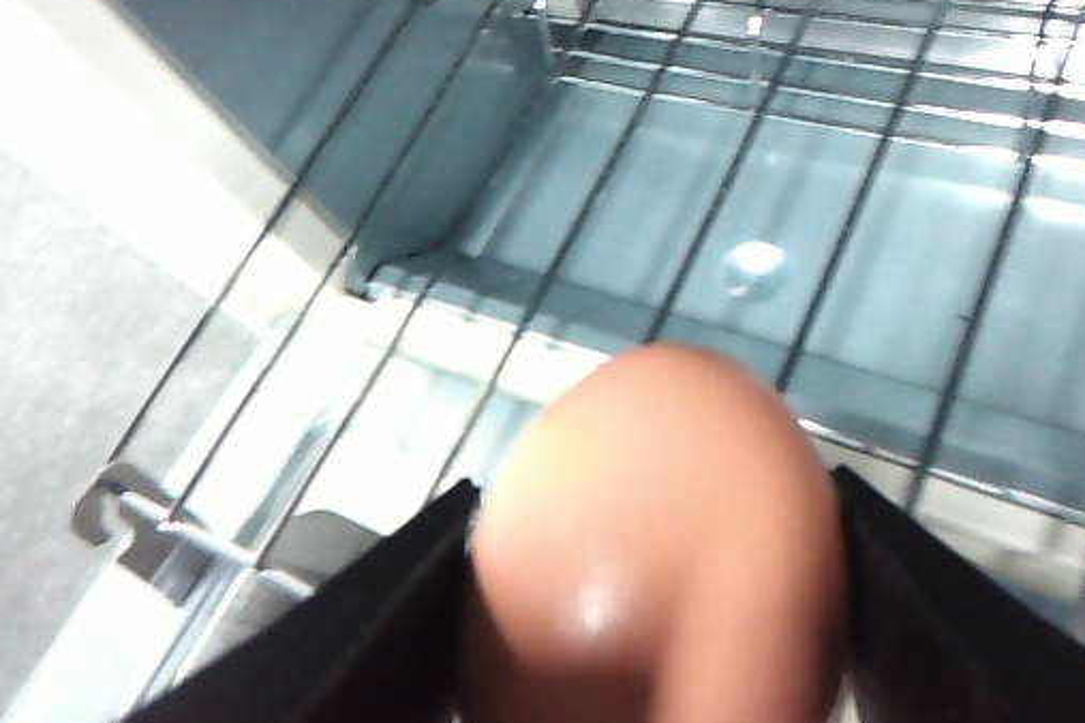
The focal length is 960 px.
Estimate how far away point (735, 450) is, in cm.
9.5
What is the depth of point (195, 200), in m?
0.187
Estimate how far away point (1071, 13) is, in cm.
21.4
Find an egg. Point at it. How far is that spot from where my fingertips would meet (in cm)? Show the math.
Where the fingertips would meet: pixel (658, 504), depth ≈ 12.3 cm
Egg: pixel (655, 629), depth ≈ 8.5 cm
Forward = object depth − fingertip depth = 8.5 − 12.3 = -3.8 cm
Right of the fingertips ≈ -0.1 cm
Down from the fingertips ≈ 0.2 cm
Total distance = √(forward² + right² + down²) = √((-3.8)² + (-0.1)² + 0.2²) = 3.8 cm
